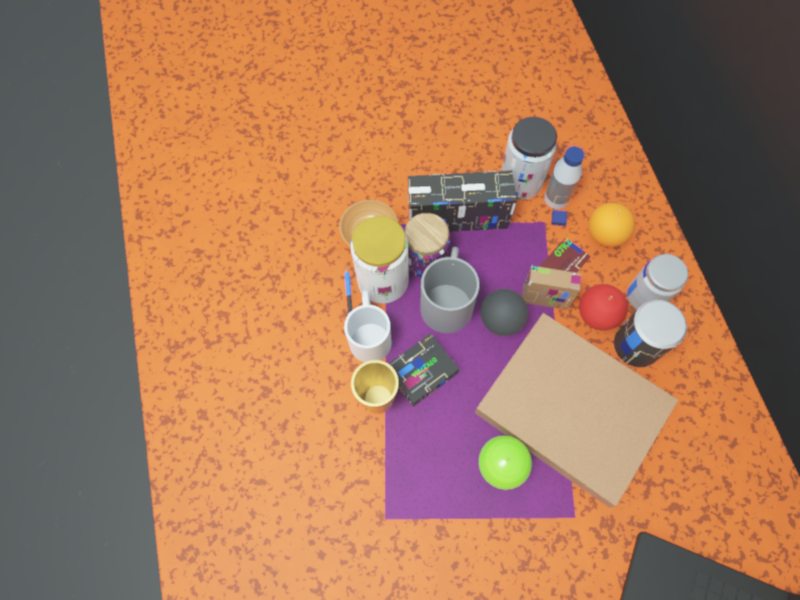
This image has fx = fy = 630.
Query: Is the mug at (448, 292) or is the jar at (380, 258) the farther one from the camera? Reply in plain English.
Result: The mug.
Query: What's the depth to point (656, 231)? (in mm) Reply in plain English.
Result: That's 1072 mm.
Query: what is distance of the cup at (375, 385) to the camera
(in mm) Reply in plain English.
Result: I'd say 972 mm.
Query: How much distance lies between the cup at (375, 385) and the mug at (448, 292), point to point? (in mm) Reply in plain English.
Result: roughly 195 mm
